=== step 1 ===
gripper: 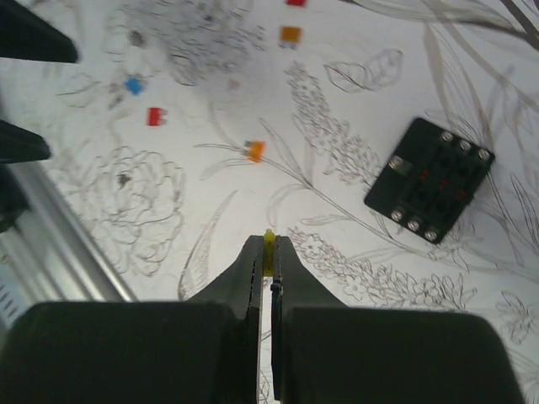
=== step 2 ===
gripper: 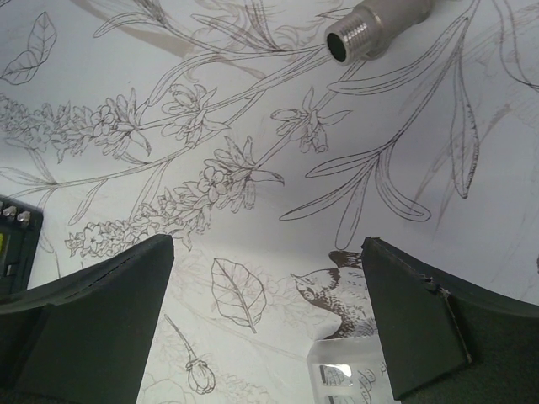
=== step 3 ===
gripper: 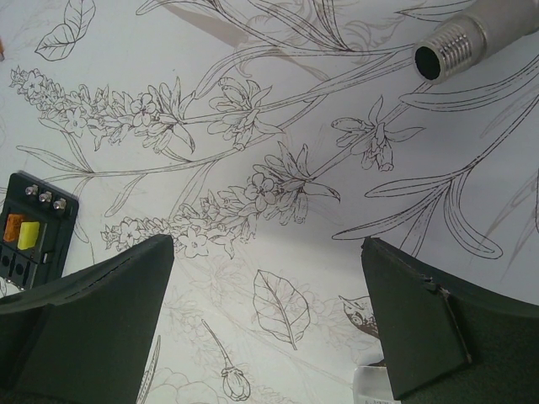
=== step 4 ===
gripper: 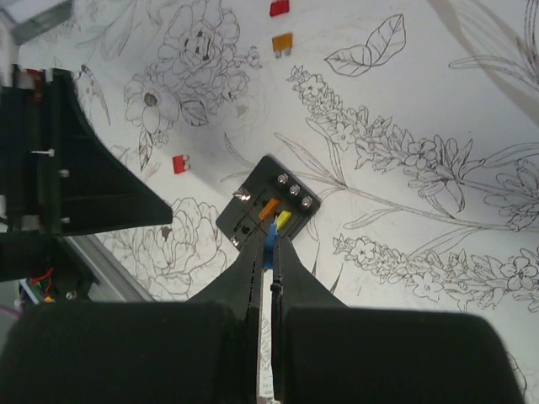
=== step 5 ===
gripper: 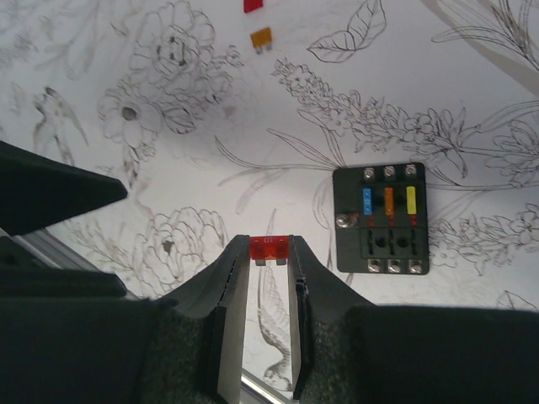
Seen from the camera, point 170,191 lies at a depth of 349 millimeters.
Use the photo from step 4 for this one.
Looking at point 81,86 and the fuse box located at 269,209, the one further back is point 81,86.
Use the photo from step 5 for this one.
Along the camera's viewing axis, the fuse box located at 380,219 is 245 millimeters out.
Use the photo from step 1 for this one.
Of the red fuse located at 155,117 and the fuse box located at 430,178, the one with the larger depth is the red fuse.
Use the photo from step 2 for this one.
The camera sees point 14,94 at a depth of 266 millimeters.
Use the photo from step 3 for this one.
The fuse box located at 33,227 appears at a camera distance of 226 millimeters.
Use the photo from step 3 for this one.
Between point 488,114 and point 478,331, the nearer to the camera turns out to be point 478,331.
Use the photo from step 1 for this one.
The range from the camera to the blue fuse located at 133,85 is 357 millimeters.
